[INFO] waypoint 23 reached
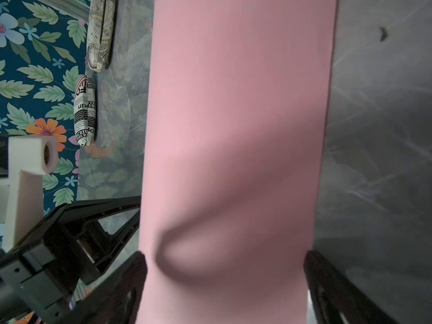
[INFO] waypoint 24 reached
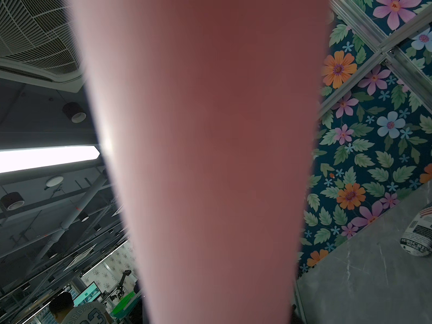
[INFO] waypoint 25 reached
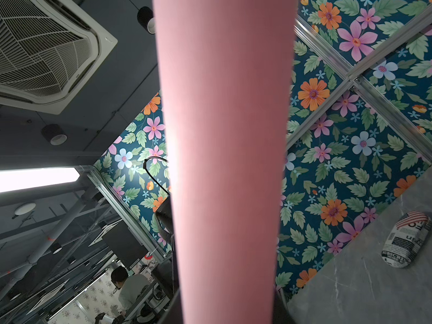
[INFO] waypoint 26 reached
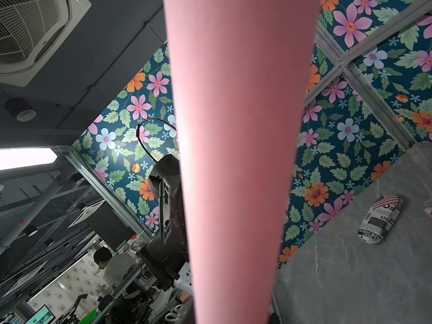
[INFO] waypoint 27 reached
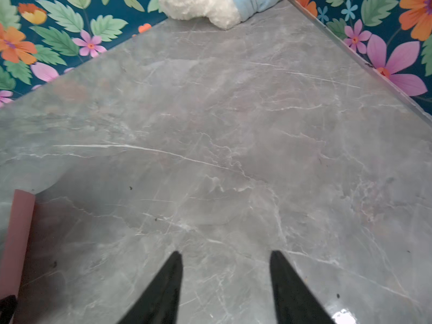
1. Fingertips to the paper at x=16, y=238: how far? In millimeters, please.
315 millimeters
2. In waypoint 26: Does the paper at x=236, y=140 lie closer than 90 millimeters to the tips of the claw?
Yes
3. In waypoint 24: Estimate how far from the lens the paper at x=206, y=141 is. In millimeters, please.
45 millimeters
